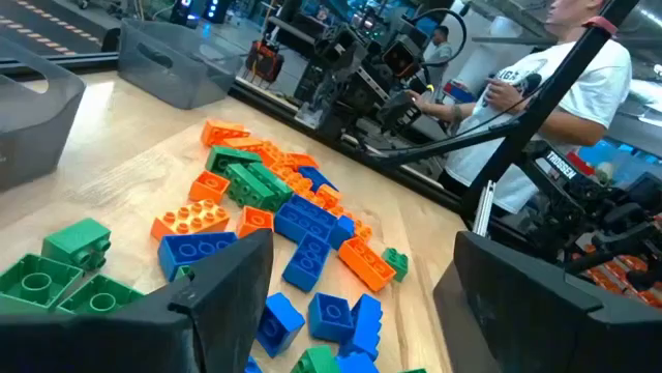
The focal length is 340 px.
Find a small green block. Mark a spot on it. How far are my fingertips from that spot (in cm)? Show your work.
Where the fingertips would meet: at (364, 248), depth ≈ 11.0 cm
Small green block: at (396, 259), depth ≈ 43.3 cm
Ahead = object depth - fingertip depth = 43.3 - 11.0 = 32.3 cm
Right of the fingertips ≈ 7.1 cm
Down from the fingertips ≈ 7.1 cm
Distance = sqrt(ahead^2 + right^2 + down^2) = sqrt(32.3^2 + 7.1^2 + 7.1^2) = 33.8 cm
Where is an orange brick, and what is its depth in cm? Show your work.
Position in the image: (201, 217)
Edges: (152, 225), (226, 213)
Apparent span = sqrt((226 - 152)^2 + (225 - 213)^2) = 75 px
Real span ≈ 6.8 cm
Depth = focal length * real span / apparent span = 340 * 6.8 / 75 = 30.8 cm
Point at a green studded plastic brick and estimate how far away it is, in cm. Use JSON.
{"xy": [104, 295], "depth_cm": 20.8}
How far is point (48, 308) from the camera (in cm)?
19.0
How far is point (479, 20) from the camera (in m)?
5.037
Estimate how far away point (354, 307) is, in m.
0.317
